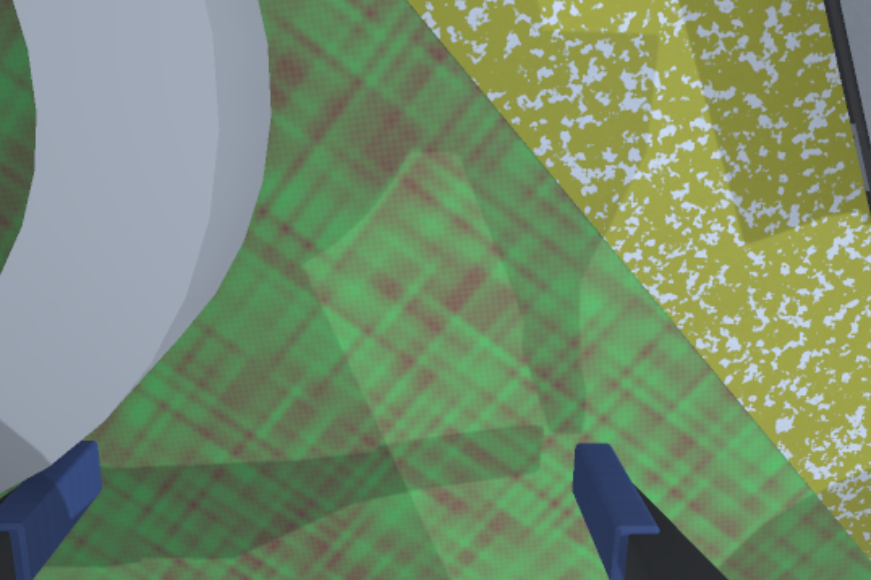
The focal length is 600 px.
Q1. Exercise: find the lateral displacement from the fingertips to the roll of tape at [99, 217]. Roughly is fine. Don't use digits.
A1. left by twenty-four millimetres

Q2. Exercise: find the lateral displacement from the fingertips to pixel [224, 341]. Roughly is fine. Don't use digits.
A2. left by nineteen millimetres

Q3. Exercise: find the lateral displacement from the fingertips to pixel [557, 543]. Roughly is fine. Don't use digits.
A3. right by thirty-seven millimetres

Q4. In the gripper's own frame, what's the up/down move from the current aim to the roll of tape at [99, 217]? Roughly is fine. Don't use digits.
A4. up by forty-three millimetres

